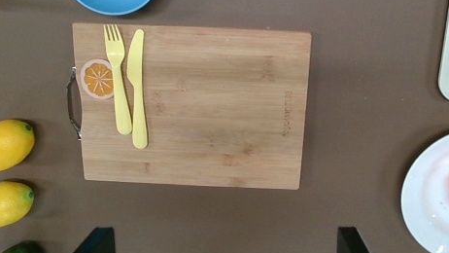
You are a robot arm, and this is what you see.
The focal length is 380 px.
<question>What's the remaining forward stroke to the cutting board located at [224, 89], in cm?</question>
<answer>~37.3 centimeters.</answer>
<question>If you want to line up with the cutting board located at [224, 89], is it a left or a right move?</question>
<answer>Left.</answer>
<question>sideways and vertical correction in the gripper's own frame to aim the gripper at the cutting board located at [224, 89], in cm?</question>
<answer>2.7 centimeters to the left, 3.5 centimeters up.</answer>
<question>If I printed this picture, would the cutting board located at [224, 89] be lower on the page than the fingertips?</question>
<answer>No.</answer>
